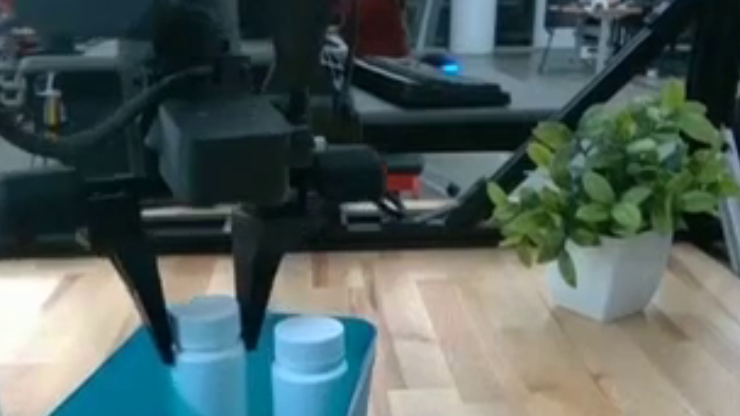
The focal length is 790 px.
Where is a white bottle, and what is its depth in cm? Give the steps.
Position in the image: (312, 334)
Edge pixels: (273, 388), (334, 388)
Span in the image = 334 - 273 = 61 px
Actual span ≈ 3.0 cm
Depth = focal length × actual span / span in the image = 790 × 3.0 / 61 = 38.9 cm
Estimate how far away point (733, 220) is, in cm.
68.8
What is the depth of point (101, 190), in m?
0.342
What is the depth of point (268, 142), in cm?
27.8
